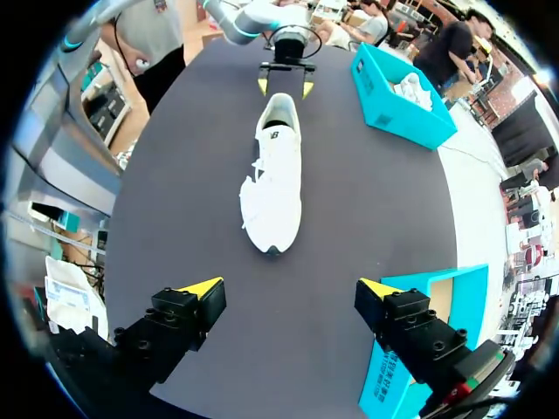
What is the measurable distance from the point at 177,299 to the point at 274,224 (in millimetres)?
214

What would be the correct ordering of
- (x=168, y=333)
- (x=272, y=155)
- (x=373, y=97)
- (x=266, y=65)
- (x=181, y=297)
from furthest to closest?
(x=373, y=97) → (x=266, y=65) → (x=272, y=155) → (x=181, y=297) → (x=168, y=333)

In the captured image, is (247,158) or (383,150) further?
(383,150)

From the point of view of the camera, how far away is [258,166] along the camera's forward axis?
294mm

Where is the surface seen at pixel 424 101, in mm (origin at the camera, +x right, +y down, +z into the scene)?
(454, -388, 417)

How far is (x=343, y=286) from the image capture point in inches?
13.00

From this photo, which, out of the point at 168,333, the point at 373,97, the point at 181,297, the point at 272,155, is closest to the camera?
the point at 168,333

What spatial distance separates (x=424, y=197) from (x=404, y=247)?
0.557 ft

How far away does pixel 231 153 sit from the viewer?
1.216 feet

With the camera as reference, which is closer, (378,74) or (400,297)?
(400,297)

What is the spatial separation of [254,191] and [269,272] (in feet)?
0.480

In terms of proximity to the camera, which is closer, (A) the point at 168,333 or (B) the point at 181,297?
(A) the point at 168,333

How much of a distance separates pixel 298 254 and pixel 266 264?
61mm

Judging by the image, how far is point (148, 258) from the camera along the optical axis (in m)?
0.287

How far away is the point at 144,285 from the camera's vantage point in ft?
0.885

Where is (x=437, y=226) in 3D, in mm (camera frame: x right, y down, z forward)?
(414, 33, 403)

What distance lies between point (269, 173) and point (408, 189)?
36.9 cm

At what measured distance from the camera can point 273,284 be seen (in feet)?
1.035

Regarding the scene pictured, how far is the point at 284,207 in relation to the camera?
280 millimetres

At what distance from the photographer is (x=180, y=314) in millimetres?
60

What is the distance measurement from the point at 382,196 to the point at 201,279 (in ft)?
1.395

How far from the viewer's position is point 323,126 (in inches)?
16.73

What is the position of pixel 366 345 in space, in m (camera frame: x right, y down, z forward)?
(0.162, 0.283, 0.300)
